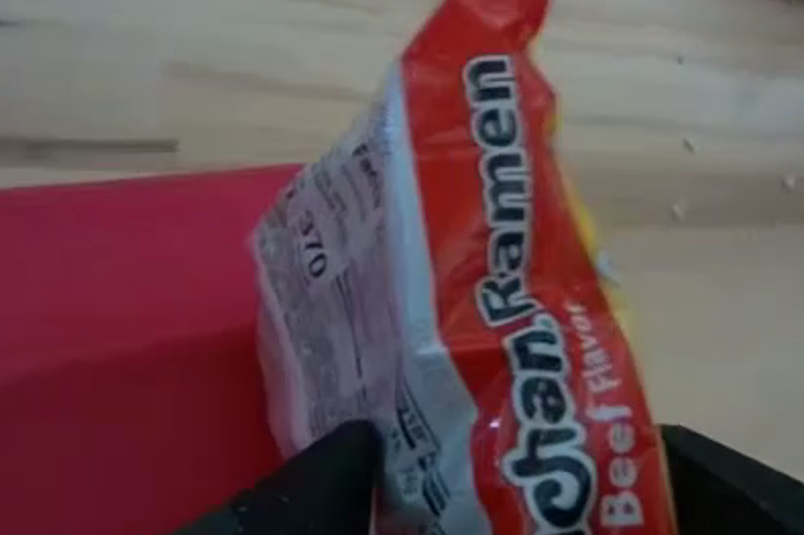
- If the red noodle packet at (491, 415) stays put, which way does the red tray at (25, 377) go to reach it, right or left?
= right
- Depth check: is the red noodle packet at (491, 415) closer to or farther from the camera than the red tray at (25, 377) is? Answer closer or farther.
= closer
